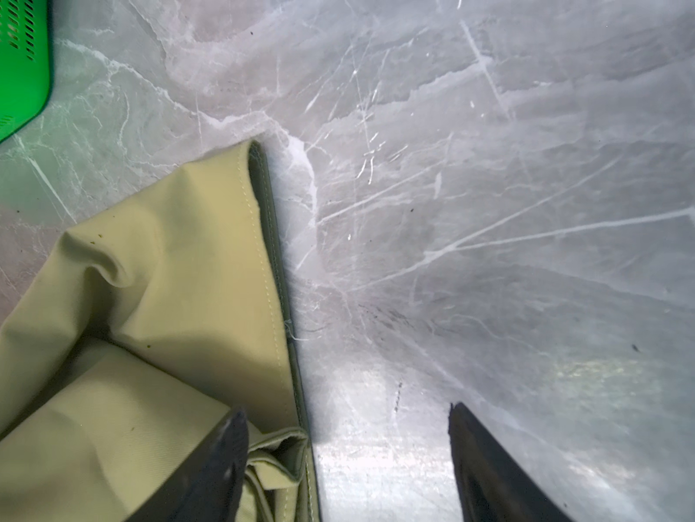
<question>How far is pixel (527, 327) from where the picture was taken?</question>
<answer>11.9 centimeters.</answer>
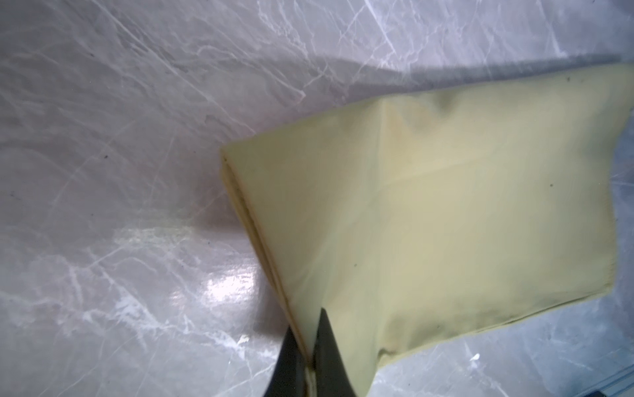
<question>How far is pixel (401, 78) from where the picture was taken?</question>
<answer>15.3 centimeters.</answer>
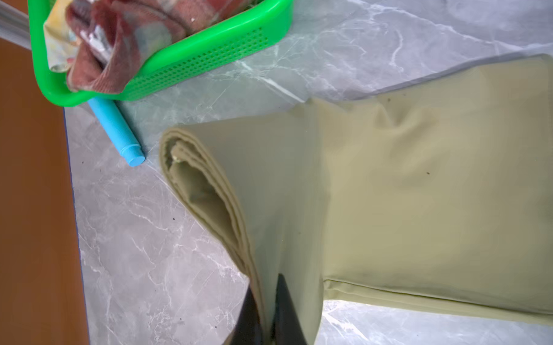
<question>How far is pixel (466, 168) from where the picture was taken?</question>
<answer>21.3 centimeters.</answer>
